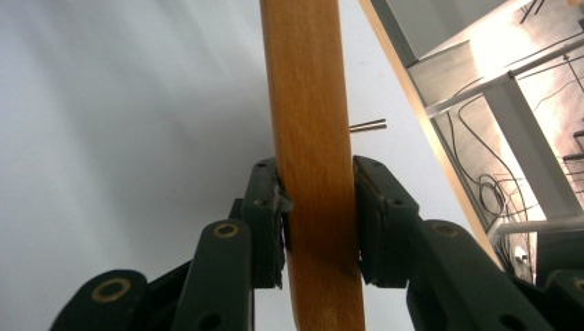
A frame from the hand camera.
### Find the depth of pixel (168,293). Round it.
Somewhere near 7 centimeters.

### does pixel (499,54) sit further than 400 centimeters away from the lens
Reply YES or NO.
NO

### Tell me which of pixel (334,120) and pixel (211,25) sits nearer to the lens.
pixel (334,120)

